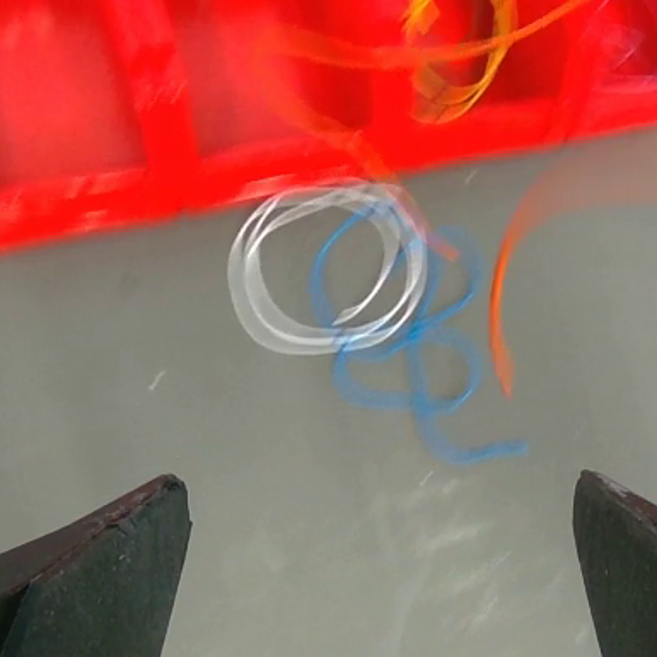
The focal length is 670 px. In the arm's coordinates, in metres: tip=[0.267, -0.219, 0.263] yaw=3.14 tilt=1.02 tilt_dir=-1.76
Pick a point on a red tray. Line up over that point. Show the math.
Red tray: pixel (41, 130)
Spot straight below the gripper: (259, 489)
Offset right in the image ≈ -0.124 m
Offset up in the image ≈ 0.197 m
Image right, in the arm's axes = (cos(yaw), sin(yaw)) = (cos(3.14), sin(3.14)) = (-1.000, 0.002)
Image up, in the arm's axes = (-sin(yaw), cos(yaw)) = (-0.002, -1.000)
Move = offset right × image right + offset up × image up = -0.124 × (-1.000, 0.002) + 0.197 × (-0.002, -1.000) = (0.124, -0.197) m
Target = tip + move = (0.267, -0.219) + (0.124, -0.197) = (0.391, -0.416) m
Length of the move = √(0.124² + (-0.197)²) = 0.233 m
Lined up before the move (within 0.02 m)? 0.233 ≥ 0.02, so no
